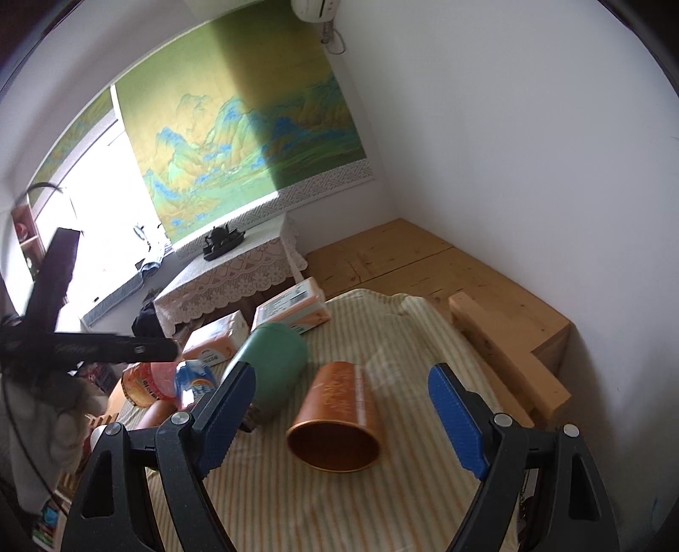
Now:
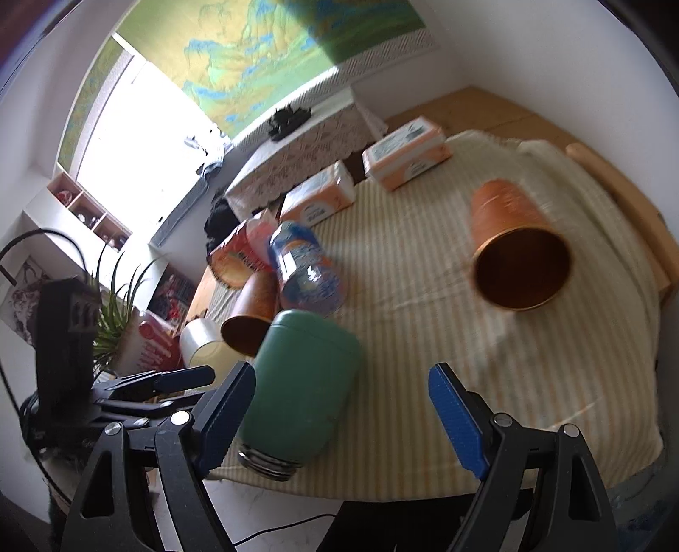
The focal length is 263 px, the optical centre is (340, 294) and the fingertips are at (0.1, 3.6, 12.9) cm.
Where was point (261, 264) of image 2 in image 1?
[160, 394]
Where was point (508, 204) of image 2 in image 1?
[325, 394]
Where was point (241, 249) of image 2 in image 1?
[145, 378]
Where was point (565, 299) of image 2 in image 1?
[384, 466]
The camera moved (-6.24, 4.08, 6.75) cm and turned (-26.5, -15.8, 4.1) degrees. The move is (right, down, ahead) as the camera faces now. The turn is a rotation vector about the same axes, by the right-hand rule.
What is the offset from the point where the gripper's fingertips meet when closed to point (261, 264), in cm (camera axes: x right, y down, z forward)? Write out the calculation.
Match in image 1: (160, 394)
Lens distortion: too large to triangulate
Depth by eye ≈ 34.7 cm
Right of the camera ≈ -10.9 cm
Down from the camera ≈ -4.1 cm
Offset = (right, down, depth) − fingertips = (-10.9, -4.1, 34.7) − (0.1, 3.6, 12.9) = (-11.0, -7.7, 21.8) cm
Would the fingertips close on that exact spot? no
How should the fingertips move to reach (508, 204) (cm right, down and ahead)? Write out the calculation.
Match in image 1: (325, 394)
Lens distortion: too large to triangulate
Depth by eye ≈ 13.7 cm
Right of the camera ≈ 10.8 cm
Down from the camera ≈ -5.8 cm
Offset = (right, down, depth) − fingertips = (10.8, -5.8, 13.7) − (0.1, 3.6, 12.9) = (10.7, -9.4, 0.8) cm
Would the fingertips close on that exact spot? no
